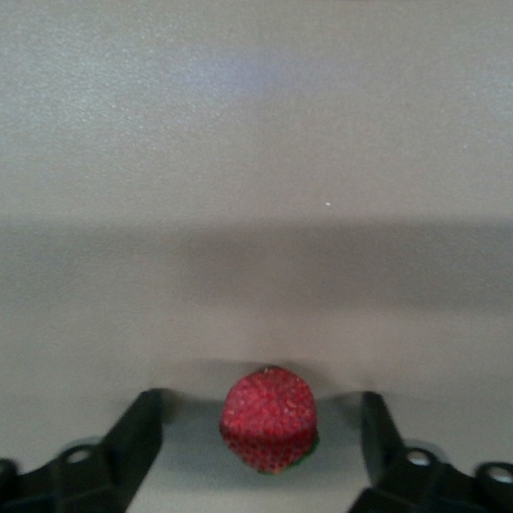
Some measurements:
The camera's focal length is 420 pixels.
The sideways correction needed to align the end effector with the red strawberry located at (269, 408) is 3mm right.
